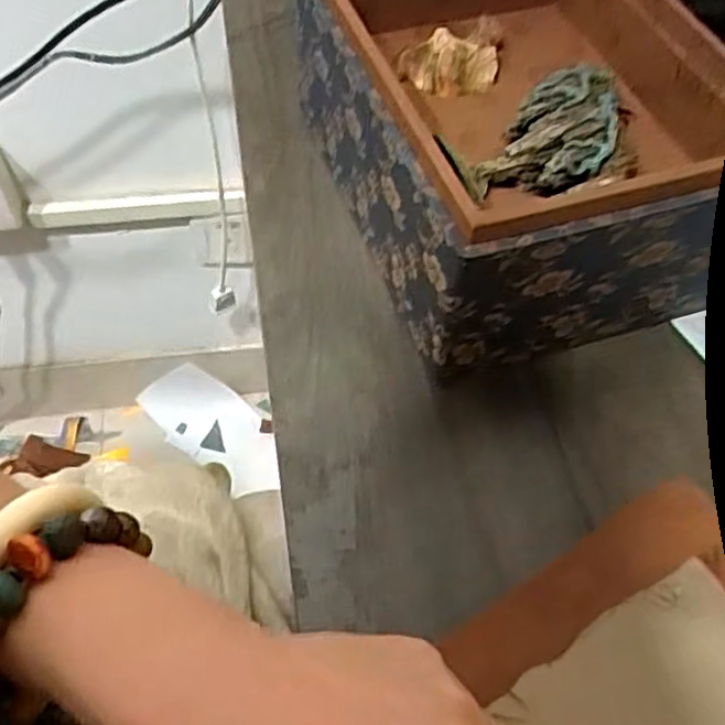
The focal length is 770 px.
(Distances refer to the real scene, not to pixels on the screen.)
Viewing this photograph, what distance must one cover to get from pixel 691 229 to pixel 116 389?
0.963 meters

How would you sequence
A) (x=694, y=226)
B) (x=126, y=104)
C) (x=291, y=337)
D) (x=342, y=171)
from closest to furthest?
(x=694, y=226), (x=291, y=337), (x=342, y=171), (x=126, y=104)

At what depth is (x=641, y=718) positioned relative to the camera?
27.1 cm

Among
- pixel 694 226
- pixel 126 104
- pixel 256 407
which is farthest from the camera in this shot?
pixel 256 407

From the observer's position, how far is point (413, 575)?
301 mm

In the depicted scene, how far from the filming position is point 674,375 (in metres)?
0.368

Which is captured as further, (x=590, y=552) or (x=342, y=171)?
(x=342, y=171)

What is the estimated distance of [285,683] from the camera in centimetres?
21.7

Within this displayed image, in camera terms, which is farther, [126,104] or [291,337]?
[126,104]

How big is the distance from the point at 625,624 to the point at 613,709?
3.0cm

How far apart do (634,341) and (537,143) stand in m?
0.108

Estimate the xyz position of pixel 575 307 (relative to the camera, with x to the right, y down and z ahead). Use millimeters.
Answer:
(94, -24, 338)

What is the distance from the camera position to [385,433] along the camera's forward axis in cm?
33.6

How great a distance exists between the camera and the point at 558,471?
1.095 ft

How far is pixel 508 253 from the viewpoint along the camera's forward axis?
0.291 m

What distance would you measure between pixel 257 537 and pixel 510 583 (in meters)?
0.166

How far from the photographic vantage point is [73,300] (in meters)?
0.968

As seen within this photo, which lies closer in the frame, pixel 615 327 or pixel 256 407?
pixel 615 327

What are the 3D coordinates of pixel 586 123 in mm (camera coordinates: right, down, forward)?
(100, -106, 342)

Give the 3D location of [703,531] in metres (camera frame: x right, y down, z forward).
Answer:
(0.131, 0.065, 0.295)

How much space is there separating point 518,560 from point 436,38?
10.05 inches

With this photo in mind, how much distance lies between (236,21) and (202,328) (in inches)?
21.83

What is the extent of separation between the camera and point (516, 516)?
317 mm
